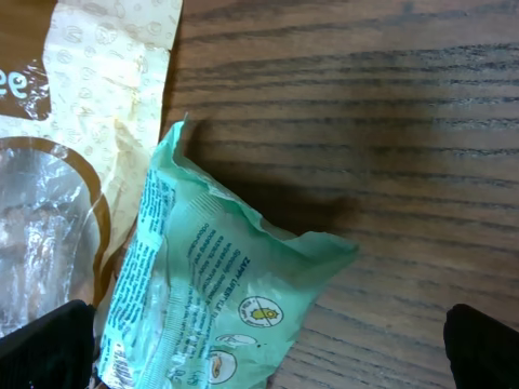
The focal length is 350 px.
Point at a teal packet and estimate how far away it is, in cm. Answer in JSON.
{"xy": [224, 277], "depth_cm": 9.9}
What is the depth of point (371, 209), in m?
0.123
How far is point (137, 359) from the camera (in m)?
0.130
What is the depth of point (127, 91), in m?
0.131
